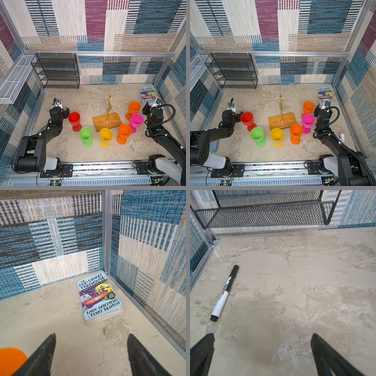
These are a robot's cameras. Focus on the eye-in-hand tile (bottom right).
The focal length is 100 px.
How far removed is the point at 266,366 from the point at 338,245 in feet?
1.11

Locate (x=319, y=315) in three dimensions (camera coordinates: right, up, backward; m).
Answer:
(0.065, -0.058, -0.221)

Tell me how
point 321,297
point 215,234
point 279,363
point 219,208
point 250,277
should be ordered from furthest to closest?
point 215,234 → point 219,208 → point 250,277 → point 321,297 → point 279,363

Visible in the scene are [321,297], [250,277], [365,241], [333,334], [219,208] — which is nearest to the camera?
[333,334]

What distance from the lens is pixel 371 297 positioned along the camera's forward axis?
0.25 m

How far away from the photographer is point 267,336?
0.627 feet

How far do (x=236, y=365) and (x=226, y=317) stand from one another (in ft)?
0.27

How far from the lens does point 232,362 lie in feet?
0.54

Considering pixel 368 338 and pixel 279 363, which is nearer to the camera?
pixel 279 363

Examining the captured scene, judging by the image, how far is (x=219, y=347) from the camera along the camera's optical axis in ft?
0.57

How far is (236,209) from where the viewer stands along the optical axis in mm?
308

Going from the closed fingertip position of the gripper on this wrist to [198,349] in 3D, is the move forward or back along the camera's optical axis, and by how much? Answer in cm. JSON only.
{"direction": "back", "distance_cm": 3.0}

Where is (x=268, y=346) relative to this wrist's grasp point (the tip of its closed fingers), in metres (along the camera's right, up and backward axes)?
(-0.007, -0.055, -0.090)

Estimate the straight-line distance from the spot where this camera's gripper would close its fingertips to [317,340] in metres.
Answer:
0.05

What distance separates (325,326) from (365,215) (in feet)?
1.29

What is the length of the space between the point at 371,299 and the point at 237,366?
27.6 centimetres

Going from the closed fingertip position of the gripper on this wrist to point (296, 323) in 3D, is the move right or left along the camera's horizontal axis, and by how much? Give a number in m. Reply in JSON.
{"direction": "right", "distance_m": 0.044}

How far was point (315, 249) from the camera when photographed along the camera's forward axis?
1.081ft

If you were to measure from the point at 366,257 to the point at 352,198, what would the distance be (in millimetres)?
189

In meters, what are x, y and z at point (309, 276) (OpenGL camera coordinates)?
(0.061, 0.016, -0.273)

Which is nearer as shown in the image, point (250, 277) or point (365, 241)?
point (250, 277)

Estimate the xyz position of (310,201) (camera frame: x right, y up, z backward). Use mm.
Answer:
(76, 222, -317)

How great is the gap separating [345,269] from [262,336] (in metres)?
0.24

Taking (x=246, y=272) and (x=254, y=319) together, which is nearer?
(x=254, y=319)

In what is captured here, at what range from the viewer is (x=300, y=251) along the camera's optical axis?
0.33 metres

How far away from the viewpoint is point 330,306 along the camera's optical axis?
0.762 ft

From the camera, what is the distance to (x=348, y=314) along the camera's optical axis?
0.743 feet
